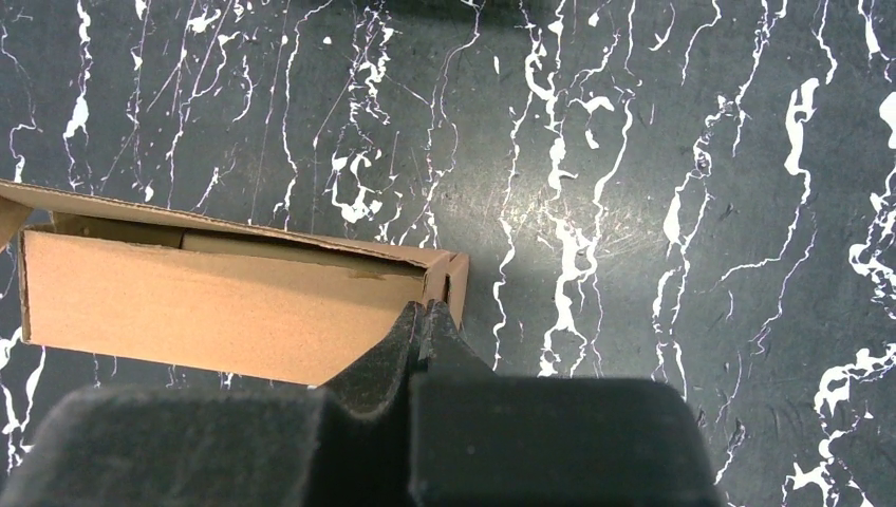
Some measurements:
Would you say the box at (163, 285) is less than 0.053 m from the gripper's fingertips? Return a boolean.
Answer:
false
